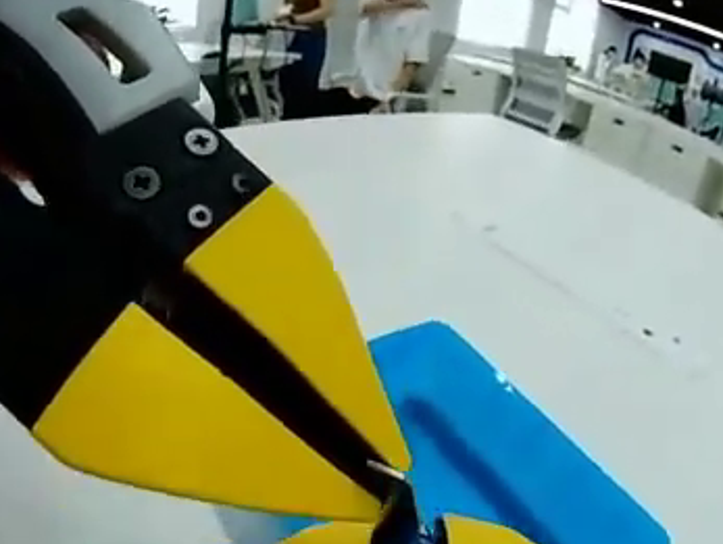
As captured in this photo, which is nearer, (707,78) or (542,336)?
(542,336)

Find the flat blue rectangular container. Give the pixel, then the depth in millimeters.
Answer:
(557, 501), 169 millimeters

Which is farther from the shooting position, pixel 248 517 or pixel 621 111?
pixel 621 111

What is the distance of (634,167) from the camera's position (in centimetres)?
203.2

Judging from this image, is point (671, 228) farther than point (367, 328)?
Yes

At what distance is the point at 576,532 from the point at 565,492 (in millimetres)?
22

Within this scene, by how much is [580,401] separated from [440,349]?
116 millimetres

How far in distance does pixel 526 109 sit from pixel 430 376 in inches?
104.23

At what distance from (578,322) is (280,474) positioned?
33.9 cm

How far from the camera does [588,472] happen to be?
0.156 m

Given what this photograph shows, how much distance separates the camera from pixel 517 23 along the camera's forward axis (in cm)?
430.3

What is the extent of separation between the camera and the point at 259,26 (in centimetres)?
155.3

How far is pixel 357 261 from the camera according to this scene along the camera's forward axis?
1.231 feet

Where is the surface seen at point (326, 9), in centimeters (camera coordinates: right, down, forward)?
(-22.3, -142.3, 208.2)

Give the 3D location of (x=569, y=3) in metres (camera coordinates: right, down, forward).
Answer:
(2.520, -3.484, 4.373)

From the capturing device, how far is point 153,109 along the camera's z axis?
62 mm

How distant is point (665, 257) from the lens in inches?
18.41

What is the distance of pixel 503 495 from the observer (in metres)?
0.193
